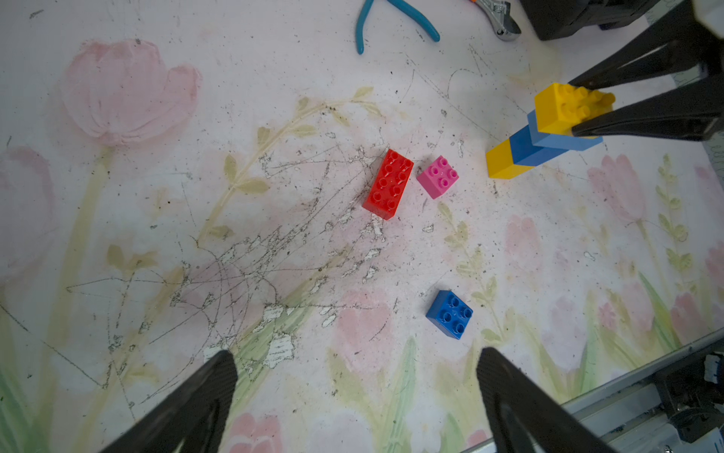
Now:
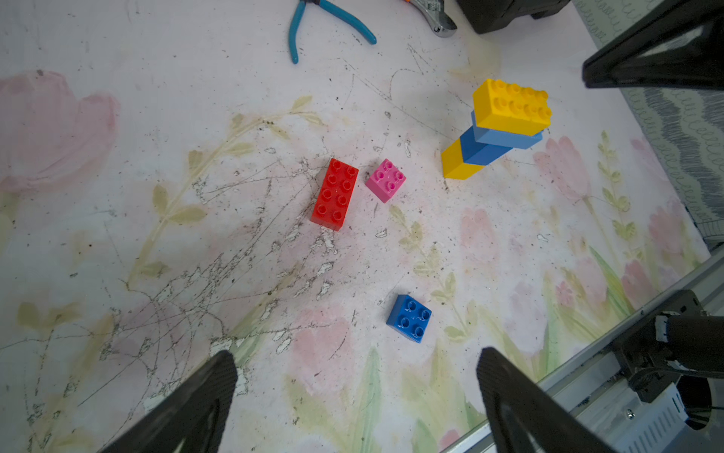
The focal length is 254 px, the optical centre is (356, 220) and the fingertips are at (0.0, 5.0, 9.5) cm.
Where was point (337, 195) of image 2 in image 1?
[392, 185]
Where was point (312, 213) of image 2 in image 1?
[366, 199]
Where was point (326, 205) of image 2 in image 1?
[381, 194]
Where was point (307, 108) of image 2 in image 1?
[367, 98]
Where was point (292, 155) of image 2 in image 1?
[350, 142]
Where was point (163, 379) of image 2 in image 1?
[221, 332]
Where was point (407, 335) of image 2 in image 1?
[447, 330]
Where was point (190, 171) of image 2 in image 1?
[258, 146]
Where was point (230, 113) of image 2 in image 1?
[297, 95]
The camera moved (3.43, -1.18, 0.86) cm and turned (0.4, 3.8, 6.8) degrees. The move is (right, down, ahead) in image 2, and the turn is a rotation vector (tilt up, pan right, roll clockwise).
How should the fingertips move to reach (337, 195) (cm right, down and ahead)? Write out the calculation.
In image 1: (392, 185)
Lens distortion: small
With the camera's turn undone = (392, 185) rotated by (-0.4, -3.8, -6.8) degrees = (371, 184)
Disparity in x = 371 − 337 = 34 px
Pixels from centre = 371 − 356 = 15 px
Depth = (focal length × move right − pixels from centre × move ahead) / disparity = (254 × 3.43 − 15 × 0.86) / 34 = (871.22 − 12.9) / 34 = 858.32 / 34 = 25.2 cm
Right of the camera = (x − centre x) × depth / focal length = (337 − 356) × 25.2 / 254 = -1.9 cm
Down from the camera = (y − centre y) × depth / focal length = (195 − 220) × 25.2 / 254 = -2.5 cm
From the fingertips = (right, down, depth) − fingertips = (-1.9, -2.5, 25.2) − (0.0, 5.0, 9.5) = (-1.9, -7.5, 15.7) cm
If I closed now, would that point be between the fingertips? no
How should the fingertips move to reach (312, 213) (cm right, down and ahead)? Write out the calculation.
In image 1: (366, 199)
Lens distortion: small
With the camera's turn undone = (366, 199) rotated by (-0.4, -3.8, -6.8) degrees = (347, 201)
Disparity in x = 347 − 312 = 35 px
Pixels from centre = 347 − 356 = -9 px
Depth = (focal length × move right − pixels from centre × move ahead) / disparity = (254 × 3.43 − (-9) × 0.86) / 35 = (871.22 − (-7.74)) / 35 = 878.96 / 35 = 25.1 cm
Right of the camera = (x − centre x) × depth / focal length = (312 − 356) × 25.1 / 254 = -4.3 cm
Down from the camera = (y − centre y) × depth / focal length = (213 − 220) × 25.1 / 254 = -0.7 cm
From the fingertips = (right, down, depth) − fingertips = (-4.3, -0.7, 25.1) − (0.0, 5.0, 9.5) = (-4.3, -5.7, 15.6) cm
If I closed now, would that point be between the fingertips? no
